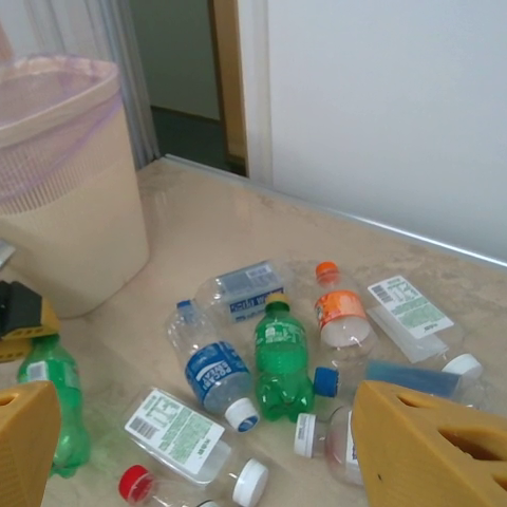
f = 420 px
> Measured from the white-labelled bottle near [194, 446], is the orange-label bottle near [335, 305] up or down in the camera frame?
Up
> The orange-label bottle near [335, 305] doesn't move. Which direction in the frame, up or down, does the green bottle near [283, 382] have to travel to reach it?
Up
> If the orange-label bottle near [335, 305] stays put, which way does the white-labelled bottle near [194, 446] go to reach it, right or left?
Right
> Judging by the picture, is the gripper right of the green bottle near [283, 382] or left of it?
Left
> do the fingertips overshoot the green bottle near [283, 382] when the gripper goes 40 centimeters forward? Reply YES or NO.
YES
